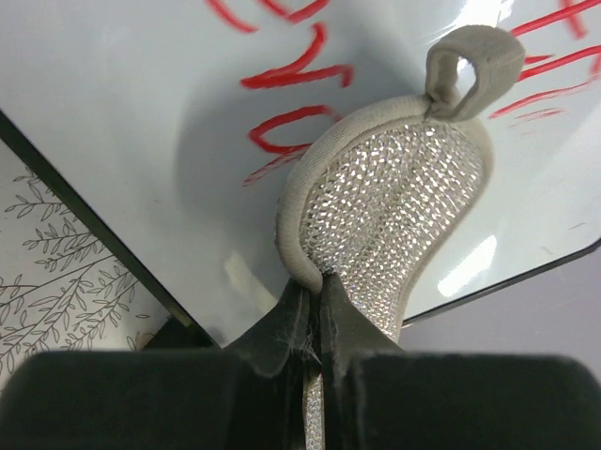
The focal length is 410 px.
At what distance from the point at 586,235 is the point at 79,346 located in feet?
0.770

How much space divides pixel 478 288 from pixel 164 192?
0.158 m

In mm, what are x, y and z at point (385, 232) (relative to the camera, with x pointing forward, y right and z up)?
(146, 31, -3)

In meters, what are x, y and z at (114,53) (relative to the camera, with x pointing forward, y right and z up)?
(0.105, -0.047, 0.043)

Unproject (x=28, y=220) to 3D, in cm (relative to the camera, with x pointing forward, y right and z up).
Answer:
(14.0, -9.2, 0.1)

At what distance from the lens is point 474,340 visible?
48.2cm

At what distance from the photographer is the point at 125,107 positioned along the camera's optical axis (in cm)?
11.3

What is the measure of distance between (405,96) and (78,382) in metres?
0.118

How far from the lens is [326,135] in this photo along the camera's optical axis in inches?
4.83

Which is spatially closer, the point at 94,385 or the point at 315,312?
the point at 94,385

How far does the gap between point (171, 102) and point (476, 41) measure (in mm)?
86

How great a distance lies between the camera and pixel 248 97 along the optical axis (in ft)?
0.387

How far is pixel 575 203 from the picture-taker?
0.576 feet

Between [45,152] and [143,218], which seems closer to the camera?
[45,152]

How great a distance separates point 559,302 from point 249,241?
0.397 m

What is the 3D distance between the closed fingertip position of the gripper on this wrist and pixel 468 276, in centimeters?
8.9

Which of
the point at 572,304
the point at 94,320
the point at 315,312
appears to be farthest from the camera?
the point at 572,304

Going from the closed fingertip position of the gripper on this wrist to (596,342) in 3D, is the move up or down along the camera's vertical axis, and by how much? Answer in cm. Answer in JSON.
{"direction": "down", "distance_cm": 10.1}

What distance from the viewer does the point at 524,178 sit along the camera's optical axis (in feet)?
0.525

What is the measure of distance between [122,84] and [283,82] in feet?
0.141

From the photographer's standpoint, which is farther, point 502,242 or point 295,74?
point 502,242

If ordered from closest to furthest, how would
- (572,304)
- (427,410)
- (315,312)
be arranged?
(427,410) < (315,312) < (572,304)

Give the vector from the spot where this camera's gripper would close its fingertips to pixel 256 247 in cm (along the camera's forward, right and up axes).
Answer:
(0.6, -2.2, 1.2)

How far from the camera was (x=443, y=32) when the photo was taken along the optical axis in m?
0.117

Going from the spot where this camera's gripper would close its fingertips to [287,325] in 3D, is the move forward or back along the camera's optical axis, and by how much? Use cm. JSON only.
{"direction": "back", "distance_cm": 5.6}

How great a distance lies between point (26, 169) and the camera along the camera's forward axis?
0.137 meters

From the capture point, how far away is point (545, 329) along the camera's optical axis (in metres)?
0.428
